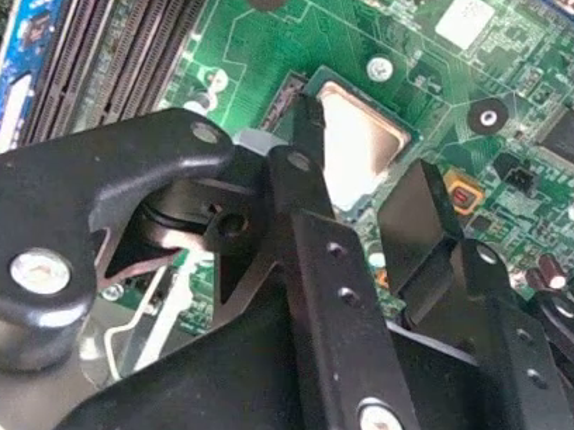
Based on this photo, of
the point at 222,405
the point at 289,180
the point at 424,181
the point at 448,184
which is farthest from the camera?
the point at 448,184

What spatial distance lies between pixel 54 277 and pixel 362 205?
0.398 feet

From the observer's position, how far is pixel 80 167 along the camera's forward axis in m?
0.09

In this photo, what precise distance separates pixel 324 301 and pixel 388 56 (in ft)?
0.32

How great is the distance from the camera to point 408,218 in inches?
5.68

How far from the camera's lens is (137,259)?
0.11m

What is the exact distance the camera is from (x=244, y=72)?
0.16 metres

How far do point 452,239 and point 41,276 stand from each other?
0.290 ft

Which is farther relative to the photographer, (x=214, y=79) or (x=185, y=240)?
(x=214, y=79)

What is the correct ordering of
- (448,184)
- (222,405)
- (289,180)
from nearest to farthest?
(222,405)
(289,180)
(448,184)

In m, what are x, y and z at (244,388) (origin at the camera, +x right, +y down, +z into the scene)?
(-0.005, 0.021, 0.068)

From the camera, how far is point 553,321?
0.378 ft

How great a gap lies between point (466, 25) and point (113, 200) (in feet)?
0.36

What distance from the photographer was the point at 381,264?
18.4cm

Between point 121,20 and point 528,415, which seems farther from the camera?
point 121,20

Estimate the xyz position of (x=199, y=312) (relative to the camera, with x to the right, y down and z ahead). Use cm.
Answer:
(-3.2, 3.5, 20.6)

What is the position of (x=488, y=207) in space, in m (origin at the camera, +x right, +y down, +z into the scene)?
(0.067, -0.003, 0.180)

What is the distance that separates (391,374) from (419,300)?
0.06m

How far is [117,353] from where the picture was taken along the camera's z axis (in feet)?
0.63

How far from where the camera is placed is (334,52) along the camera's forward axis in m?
0.15

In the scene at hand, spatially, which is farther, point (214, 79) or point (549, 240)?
point (549, 240)

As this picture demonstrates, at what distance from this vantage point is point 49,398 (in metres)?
0.07

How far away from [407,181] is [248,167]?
0.184 ft
